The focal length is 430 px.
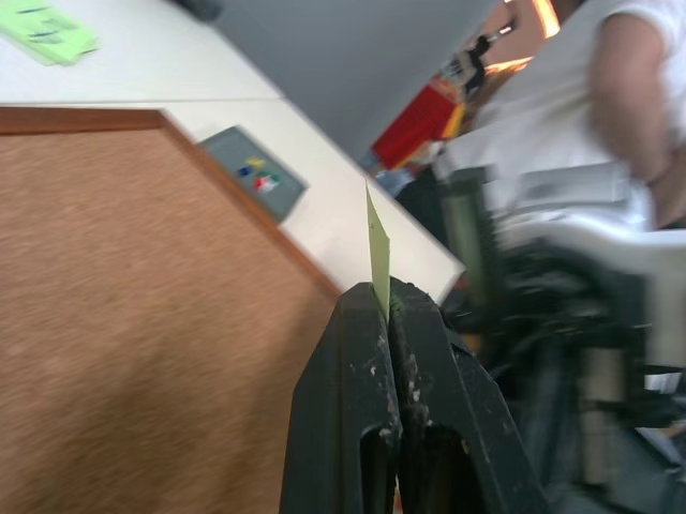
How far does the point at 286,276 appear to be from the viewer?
28.2 centimetres

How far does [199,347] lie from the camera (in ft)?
0.63

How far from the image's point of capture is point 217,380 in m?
0.19

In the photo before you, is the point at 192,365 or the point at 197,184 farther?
the point at 197,184

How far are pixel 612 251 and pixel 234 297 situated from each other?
0.18 m

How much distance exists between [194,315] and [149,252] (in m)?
0.04

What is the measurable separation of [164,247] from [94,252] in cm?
3.7

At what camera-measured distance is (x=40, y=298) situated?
0.16 metres

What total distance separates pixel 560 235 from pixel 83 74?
0.34 meters

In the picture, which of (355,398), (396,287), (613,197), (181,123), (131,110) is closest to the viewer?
(355,398)

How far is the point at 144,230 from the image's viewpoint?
8.62 inches

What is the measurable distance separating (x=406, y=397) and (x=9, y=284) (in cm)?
16.1

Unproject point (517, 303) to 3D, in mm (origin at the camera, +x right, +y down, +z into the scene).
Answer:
(55, 14, 134)

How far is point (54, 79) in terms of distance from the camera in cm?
27.5

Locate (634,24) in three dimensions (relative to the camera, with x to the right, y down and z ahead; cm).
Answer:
(43.1, -35.4, 62.1)

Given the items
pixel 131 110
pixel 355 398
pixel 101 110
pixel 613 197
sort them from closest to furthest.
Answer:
pixel 355 398, pixel 613 197, pixel 101 110, pixel 131 110

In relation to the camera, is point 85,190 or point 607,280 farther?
point 85,190

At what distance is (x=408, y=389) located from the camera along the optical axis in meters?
0.06

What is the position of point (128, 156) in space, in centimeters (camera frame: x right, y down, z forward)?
(-13.0, -6.3, 25.2)

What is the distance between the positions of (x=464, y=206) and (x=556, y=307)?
0.04m

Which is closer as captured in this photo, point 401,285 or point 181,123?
point 401,285

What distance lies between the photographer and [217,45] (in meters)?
0.58

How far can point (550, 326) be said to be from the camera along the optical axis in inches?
5.14
